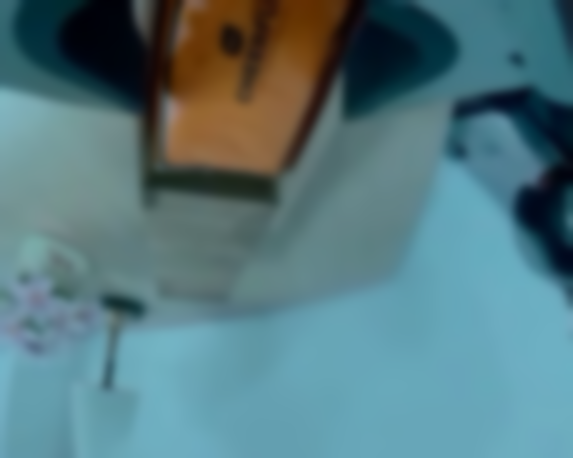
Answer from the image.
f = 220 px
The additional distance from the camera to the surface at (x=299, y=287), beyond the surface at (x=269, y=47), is 42.7 centimeters.
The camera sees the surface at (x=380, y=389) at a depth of 46.7 centimeters.
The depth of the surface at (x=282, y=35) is 8.0 centimeters.
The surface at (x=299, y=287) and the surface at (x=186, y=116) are 46.3 centimeters apart.
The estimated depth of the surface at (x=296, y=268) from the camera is 43.1 centimeters.
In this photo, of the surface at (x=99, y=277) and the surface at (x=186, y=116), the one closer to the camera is the surface at (x=186, y=116).
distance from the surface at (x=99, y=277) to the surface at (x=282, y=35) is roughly 49.1 centimeters
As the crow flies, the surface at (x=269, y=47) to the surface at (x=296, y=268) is 38.5 centimeters.
